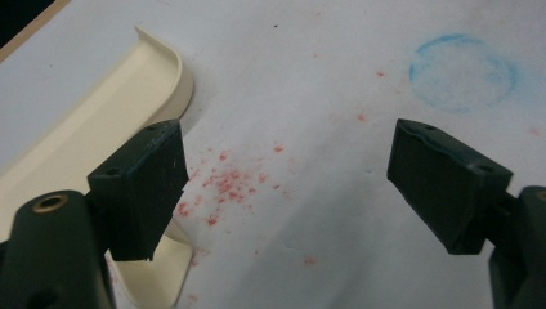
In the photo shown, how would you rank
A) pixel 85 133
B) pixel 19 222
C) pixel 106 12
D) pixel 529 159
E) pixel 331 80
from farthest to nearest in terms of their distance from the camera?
pixel 106 12, pixel 85 133, pixel 331 80, pixel 529 159, pixel 19 222

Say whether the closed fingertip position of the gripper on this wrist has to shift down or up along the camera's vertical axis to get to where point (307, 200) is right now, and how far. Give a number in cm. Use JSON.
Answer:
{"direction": "down", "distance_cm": 2.6}

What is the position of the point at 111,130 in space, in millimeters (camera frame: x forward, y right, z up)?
(197, -115, 17)

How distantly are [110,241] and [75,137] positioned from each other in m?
0.17

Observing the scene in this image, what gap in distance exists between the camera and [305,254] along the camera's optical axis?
124 mm

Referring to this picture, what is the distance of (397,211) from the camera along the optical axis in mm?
120

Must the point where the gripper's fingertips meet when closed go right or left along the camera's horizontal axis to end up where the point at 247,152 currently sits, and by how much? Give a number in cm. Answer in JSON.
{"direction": "left", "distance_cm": 1.9}

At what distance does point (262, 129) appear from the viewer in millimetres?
160

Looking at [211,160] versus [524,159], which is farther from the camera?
[211,160]

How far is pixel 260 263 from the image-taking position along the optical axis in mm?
128

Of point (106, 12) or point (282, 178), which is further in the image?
point (106, 12)

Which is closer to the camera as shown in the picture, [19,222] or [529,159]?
[19,222]

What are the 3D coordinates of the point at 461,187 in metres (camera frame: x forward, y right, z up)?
(0.070, 0.047, -0.008)

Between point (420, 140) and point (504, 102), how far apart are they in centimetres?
7.7

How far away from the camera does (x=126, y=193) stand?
0.231 feet

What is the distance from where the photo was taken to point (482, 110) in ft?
0.42

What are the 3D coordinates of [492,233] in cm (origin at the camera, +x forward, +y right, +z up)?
(6.8, 5.4, -1.9)

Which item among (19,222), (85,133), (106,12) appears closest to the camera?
(19,222)

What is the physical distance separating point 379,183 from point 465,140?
42 millimetres

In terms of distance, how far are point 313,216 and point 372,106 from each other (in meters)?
0.07

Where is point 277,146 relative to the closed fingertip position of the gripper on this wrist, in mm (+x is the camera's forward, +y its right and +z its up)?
(44, -2, 0)

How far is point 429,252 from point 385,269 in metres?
0.02

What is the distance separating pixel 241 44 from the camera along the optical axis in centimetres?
19.7

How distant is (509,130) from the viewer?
0.12 metres

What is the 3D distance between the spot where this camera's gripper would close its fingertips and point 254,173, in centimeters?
4.6

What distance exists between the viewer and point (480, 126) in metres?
0.12

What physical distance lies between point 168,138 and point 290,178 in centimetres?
6.7
